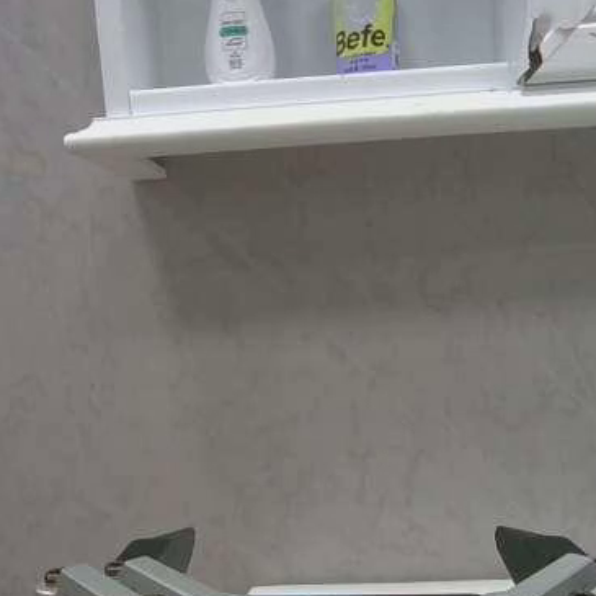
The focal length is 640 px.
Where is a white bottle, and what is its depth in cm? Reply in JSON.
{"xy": [234, 35], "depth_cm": 30.7}
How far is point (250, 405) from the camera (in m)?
0.39
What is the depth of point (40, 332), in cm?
39.2
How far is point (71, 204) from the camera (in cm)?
37.7
